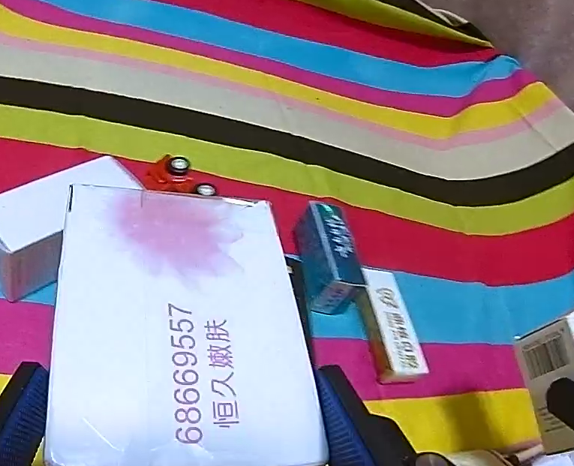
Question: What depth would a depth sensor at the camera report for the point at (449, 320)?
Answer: 35.0 cm, roughly.

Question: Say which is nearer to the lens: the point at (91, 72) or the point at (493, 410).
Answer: Should be the point at (493, 410).

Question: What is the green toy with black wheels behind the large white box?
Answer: The toy with black wheels is red, not green, and it looks like a small toy vehicle.

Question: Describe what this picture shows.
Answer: A gripper holds a large white box with Chinese text above a colourful striped cloth, with several smaller boxes and a small red toy around it.

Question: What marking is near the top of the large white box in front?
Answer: It has a pink, watercolour-like splash.

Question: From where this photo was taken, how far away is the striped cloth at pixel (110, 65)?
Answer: It's about 39.0 cm away.

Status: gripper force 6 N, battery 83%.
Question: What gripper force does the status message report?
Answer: 6 N

